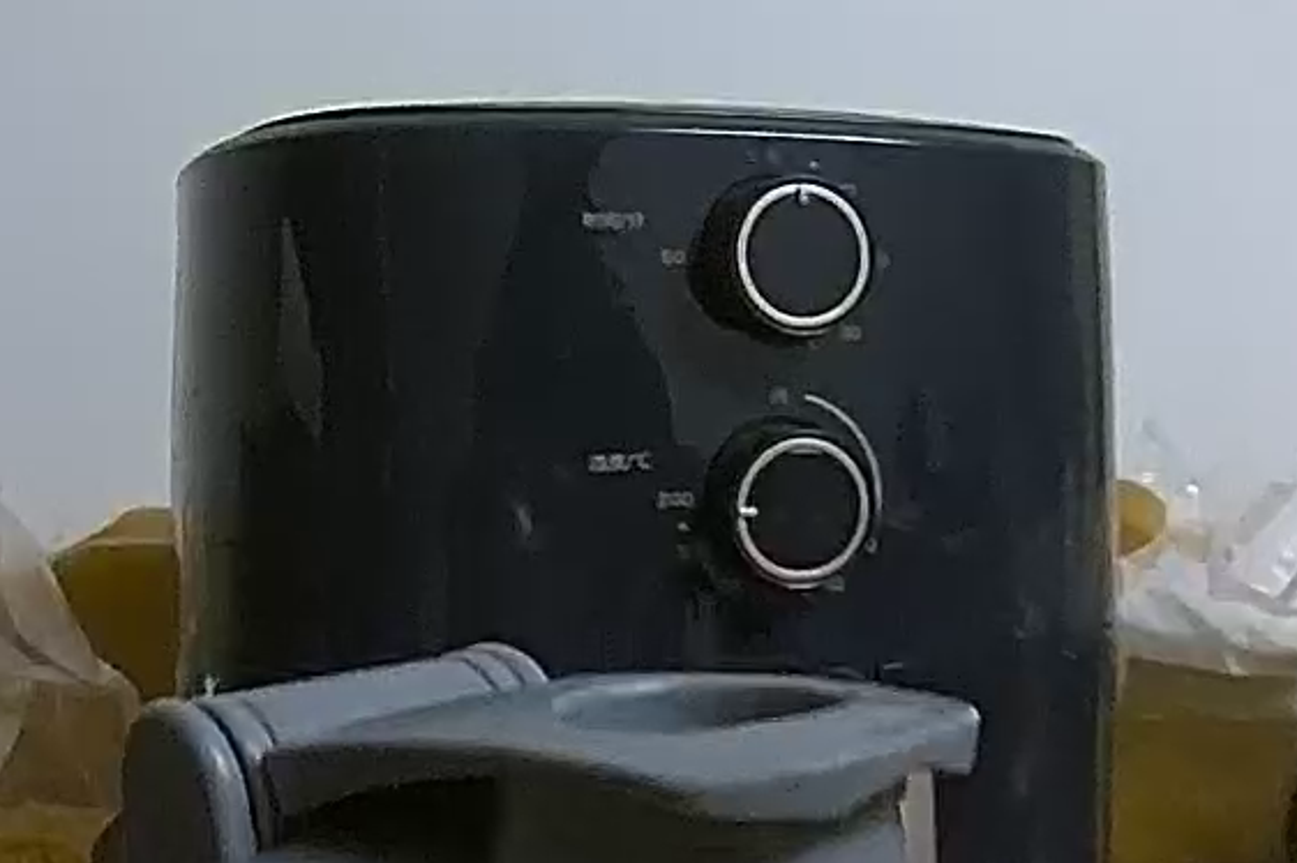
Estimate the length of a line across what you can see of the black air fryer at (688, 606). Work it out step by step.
Actual size: about 24.6 cm
Edge pixels: (185, 588), (1107, 621)
Size in the image = sqrt((1107 - 185)^2 + (621 - 588)^2) = 923 px
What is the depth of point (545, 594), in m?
0.385
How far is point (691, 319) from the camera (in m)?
0.381
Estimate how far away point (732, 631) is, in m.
0.382
